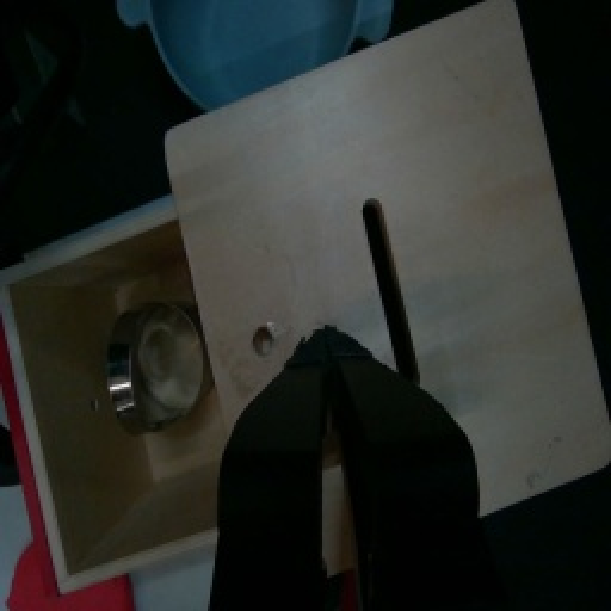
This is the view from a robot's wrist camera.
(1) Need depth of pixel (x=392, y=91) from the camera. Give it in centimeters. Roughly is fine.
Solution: 14 cm
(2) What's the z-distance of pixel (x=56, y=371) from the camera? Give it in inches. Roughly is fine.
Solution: 7 in
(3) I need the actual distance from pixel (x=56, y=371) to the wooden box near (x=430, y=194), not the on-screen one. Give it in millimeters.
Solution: 186 mm
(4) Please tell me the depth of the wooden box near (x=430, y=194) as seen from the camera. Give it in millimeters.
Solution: 142 mm
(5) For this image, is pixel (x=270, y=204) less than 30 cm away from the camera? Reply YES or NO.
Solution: YES
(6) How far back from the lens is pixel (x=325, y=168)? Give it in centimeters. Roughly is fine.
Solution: 14 cm
